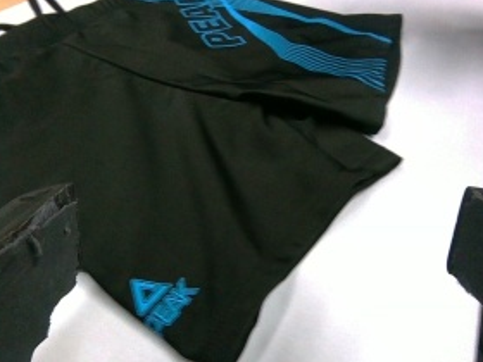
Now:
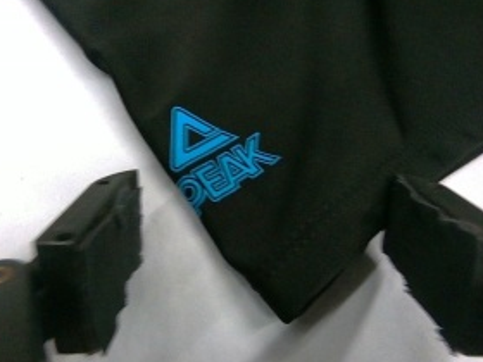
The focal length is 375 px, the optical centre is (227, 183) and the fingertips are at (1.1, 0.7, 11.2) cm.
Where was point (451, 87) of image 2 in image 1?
[284, 217]
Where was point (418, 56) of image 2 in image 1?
[263, 205]
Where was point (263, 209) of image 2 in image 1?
[194, 321]
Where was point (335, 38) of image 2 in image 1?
[215, 210]
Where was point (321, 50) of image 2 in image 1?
[209, 220]
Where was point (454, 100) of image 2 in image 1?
[287, 224]
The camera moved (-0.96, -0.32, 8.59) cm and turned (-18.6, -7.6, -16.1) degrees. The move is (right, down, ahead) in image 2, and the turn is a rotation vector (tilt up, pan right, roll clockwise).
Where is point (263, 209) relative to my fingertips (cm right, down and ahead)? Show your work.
In image 1: (194, 321)
Lens distortion: small
With the camera's turn undone = (194, 321) rotated by (18.6, 7.6, 16.1) degrees = (226, 188)
Disparity in x = 226 - 263 = -37 px
Pixels from centre = 226 - 227 = -1 px
Depth = (focal length · move right - pixels from centre · move ahead) / disparity = (375 · (-0.96) - (-1) · 8.59) / (-37) = (-360 - (-8.59)) / (-37) = -351.41 / (-37) = 9.5 cm
Right of the camera = (x - centre x) · depth / focal length = (263 - 227) · 9.5 / 375 = 0.9 cm
Down from the camera = (y - centre y) · depth / focal length = (209 - 183) · 9.5 / 375 = 0.7 cm
From the fingertips = (right, down, depth) - fingertips = (0.9, 0.7, 9.5) - (1.1, 0.7, 11.2) = (-0.2, 0.0, -1.7) cm
Would closing now pinch that exact spot? yes
